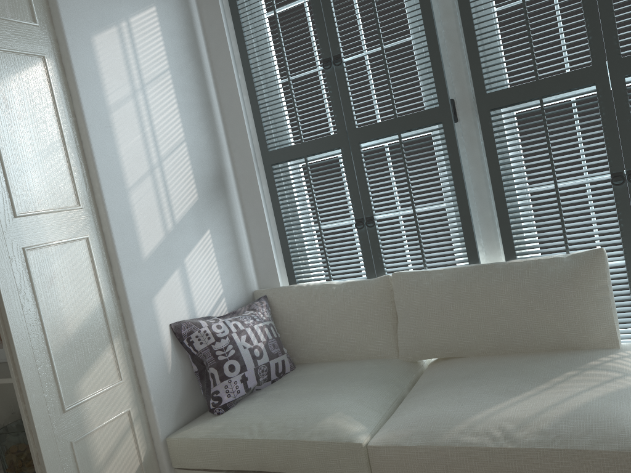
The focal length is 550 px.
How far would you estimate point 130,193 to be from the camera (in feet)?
6.49

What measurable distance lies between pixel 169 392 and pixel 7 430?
1.96 feet

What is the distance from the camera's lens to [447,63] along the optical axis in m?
2.09

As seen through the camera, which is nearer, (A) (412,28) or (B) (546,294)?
(B) (546,294)

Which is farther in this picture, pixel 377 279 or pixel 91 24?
pixel 377 279

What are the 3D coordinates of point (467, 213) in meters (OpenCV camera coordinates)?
(0.58, -0.09, 2.09)

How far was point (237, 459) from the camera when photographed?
5.92ft

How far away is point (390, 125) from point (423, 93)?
0.18 metres

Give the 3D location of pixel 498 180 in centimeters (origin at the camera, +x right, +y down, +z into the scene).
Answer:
(68, -21, 202)

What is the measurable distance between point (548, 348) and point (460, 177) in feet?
2.26

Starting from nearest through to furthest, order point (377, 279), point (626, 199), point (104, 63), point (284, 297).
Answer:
1. point (626, 199)
2. point (104, 63)
3. point (377, 279)
4. point (284, 297)

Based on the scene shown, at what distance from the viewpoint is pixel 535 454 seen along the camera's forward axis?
4.47ft

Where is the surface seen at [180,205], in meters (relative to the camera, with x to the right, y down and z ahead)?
(-0.54, -0.13, 2.20)

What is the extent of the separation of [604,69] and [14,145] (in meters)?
1.89

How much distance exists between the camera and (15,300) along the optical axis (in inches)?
62.2

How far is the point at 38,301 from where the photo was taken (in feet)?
5.37

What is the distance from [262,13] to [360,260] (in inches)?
46.3

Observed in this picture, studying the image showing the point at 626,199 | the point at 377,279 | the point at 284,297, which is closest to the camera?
the point at 626,199

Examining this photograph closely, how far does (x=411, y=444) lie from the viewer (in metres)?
1.52

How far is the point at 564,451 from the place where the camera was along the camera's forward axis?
1.33 m

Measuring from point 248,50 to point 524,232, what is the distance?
1.40m

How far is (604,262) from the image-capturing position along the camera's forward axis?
184 centimetres

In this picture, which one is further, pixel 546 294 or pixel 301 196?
pixel 301 196
